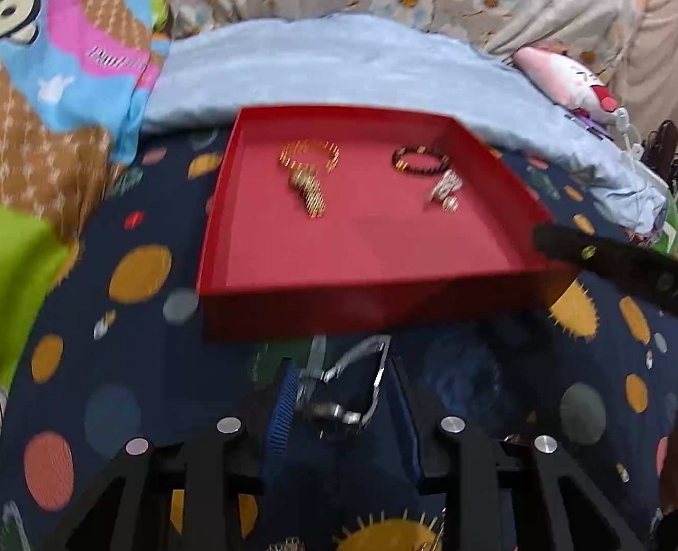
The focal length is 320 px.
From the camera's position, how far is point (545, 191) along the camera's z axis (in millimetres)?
340

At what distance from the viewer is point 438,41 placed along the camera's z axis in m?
0.833

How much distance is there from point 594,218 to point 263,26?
38.85 inches

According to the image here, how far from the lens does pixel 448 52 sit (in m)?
0.791

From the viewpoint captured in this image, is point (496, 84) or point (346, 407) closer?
point (346, 407)

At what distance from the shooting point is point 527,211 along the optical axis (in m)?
0.228

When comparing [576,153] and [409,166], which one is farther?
[576,153]

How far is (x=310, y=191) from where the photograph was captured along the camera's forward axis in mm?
250

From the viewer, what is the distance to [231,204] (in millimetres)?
224

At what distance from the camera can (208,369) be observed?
0.156 m

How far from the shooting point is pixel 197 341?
0.166m

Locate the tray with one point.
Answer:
(237,268)

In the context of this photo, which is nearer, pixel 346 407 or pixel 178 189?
pixel 346 407

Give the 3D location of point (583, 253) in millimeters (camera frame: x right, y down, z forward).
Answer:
(114, -11, 115)

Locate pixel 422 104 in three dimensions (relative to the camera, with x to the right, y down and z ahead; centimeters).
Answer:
(11.2, -23.1, 37.2)

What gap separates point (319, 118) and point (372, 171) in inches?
3.23

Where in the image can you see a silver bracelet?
(345,392)

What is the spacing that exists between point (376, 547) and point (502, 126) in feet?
1.633

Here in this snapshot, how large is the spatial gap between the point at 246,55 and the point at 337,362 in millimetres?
596
